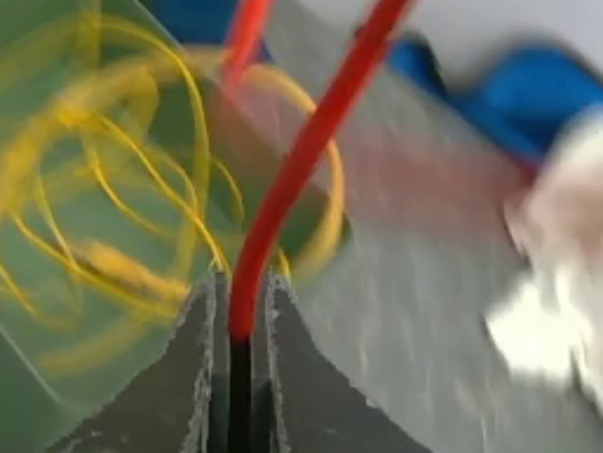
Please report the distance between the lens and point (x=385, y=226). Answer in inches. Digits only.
22.1
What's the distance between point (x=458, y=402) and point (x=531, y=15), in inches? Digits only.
12.2
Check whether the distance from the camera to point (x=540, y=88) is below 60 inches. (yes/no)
yes
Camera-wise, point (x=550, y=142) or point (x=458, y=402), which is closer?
point (x=458, y=402)
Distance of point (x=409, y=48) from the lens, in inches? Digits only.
27.5
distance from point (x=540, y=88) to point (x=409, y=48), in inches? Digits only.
4.0
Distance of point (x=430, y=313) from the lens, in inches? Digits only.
20.9
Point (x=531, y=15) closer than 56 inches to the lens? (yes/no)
yes
